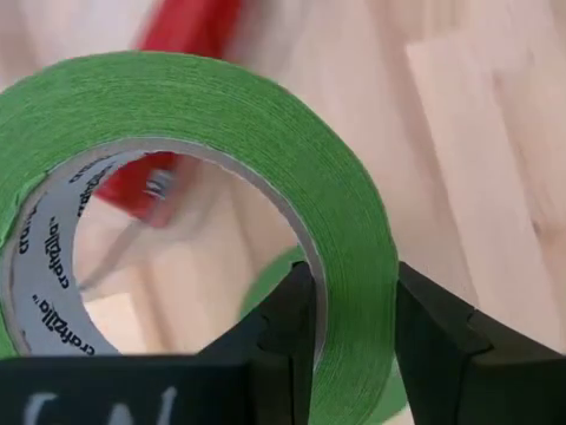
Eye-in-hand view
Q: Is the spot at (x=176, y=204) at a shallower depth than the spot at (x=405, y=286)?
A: No
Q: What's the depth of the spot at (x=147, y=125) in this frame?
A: About 9.3 centimetres
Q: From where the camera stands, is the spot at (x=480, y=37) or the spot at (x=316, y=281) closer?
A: The spot at (x=316, y=281)
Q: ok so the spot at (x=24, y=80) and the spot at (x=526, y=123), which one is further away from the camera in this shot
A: The spot at (x=526, y=123)
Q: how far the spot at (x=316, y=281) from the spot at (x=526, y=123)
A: About 21.4 centimetres
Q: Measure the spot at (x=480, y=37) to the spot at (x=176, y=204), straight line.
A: About 23.2 centimetres
